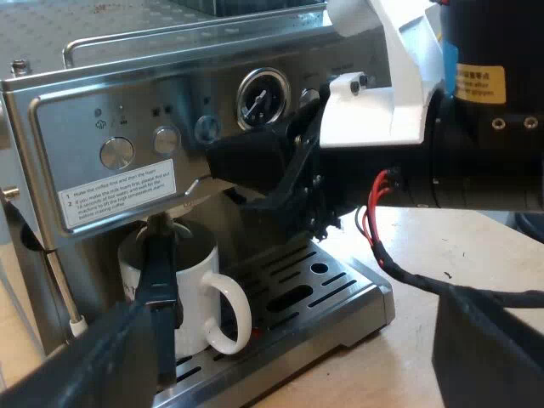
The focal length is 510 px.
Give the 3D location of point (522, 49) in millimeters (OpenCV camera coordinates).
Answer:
(86, -59, 184)

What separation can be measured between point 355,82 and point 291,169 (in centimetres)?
5.6

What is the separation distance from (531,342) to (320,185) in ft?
0.562

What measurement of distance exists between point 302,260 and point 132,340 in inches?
18.43

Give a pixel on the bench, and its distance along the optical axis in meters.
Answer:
[391,365], 0.518 meters

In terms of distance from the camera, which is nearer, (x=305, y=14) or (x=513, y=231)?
(x=305, y=14)

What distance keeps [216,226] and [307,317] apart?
126mm

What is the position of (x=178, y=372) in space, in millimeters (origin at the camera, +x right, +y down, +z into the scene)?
(-83, 130, 431)

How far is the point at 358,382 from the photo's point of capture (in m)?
0.500

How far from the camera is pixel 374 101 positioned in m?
0.249

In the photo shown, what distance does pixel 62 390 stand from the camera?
3.10 inches

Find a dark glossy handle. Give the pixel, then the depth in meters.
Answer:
[159, 280], 0.314 meters

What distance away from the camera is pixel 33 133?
0.259m

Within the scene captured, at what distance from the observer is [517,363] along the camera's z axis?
0.278 feet

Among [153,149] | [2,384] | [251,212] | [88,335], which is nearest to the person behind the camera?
[88,335]

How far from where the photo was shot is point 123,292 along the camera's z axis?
0.462 metres

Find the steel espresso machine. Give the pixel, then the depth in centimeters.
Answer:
[85,118], 27.1 centimeters

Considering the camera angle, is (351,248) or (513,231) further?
(513,231)

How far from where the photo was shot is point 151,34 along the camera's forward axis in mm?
292

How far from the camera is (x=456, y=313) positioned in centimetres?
10.7
